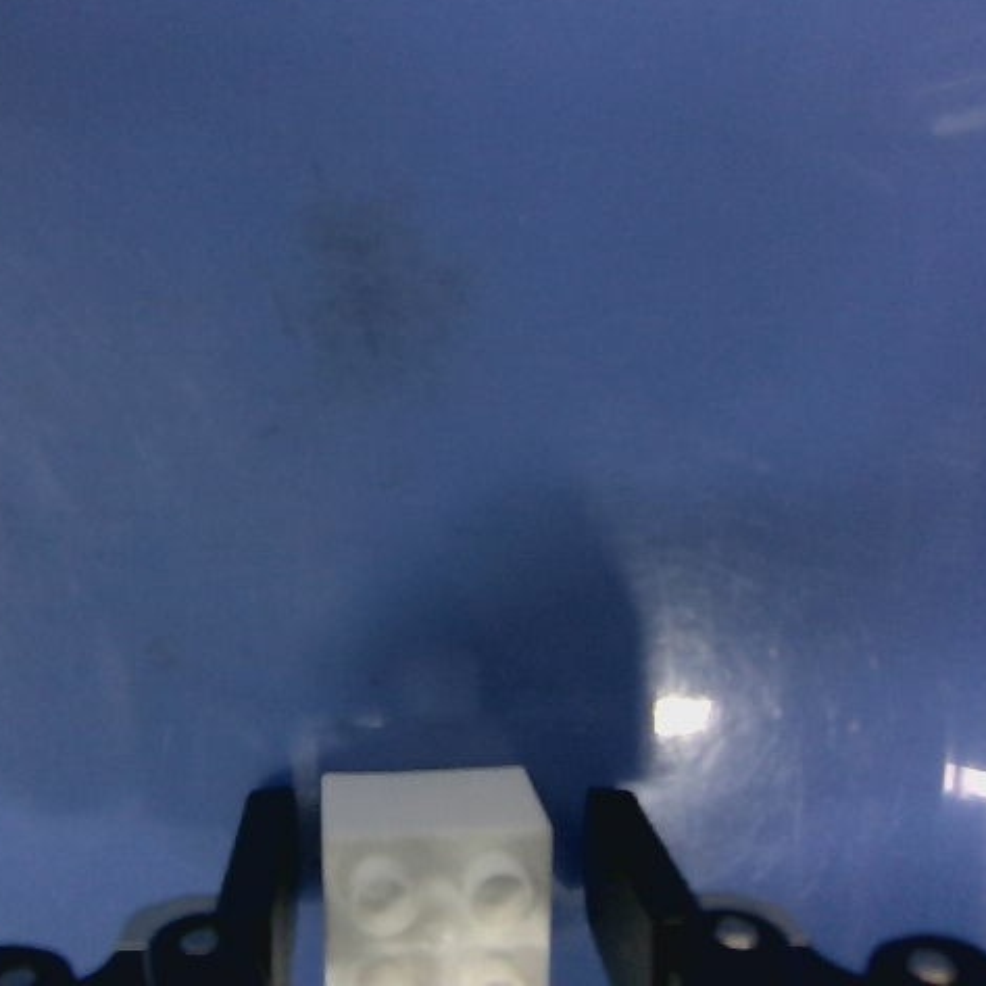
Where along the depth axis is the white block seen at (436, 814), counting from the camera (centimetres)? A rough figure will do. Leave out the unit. 14
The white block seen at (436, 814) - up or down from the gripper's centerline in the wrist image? up
